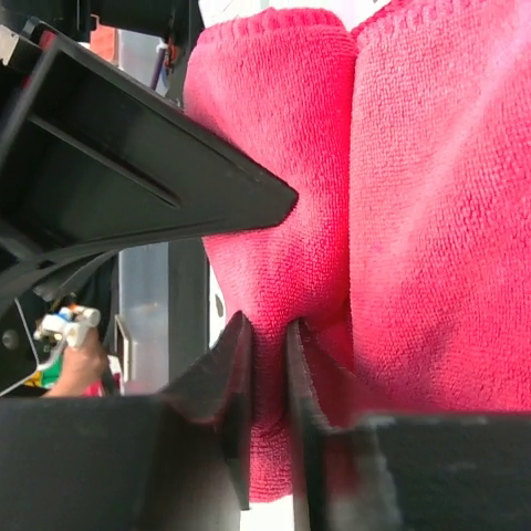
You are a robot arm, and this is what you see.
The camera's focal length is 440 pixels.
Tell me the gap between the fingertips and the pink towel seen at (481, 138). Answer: Approx. 8.6 centimeters
